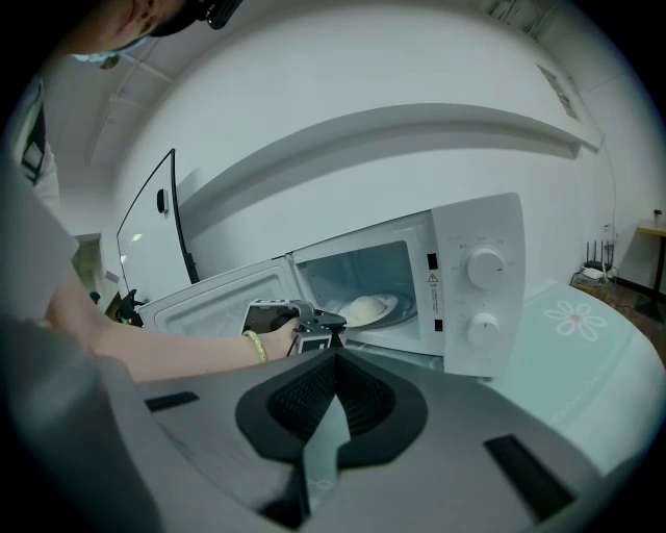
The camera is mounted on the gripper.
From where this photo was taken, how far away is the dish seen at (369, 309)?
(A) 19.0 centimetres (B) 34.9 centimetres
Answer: B
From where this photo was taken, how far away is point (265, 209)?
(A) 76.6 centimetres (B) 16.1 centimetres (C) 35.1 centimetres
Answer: A
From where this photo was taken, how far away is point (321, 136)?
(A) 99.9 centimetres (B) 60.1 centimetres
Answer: B
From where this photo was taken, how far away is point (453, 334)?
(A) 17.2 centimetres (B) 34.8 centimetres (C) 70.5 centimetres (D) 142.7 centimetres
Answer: A
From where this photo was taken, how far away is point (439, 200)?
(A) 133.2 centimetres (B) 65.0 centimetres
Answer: B
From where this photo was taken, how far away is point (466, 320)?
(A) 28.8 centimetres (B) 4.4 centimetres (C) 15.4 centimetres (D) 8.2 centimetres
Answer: C
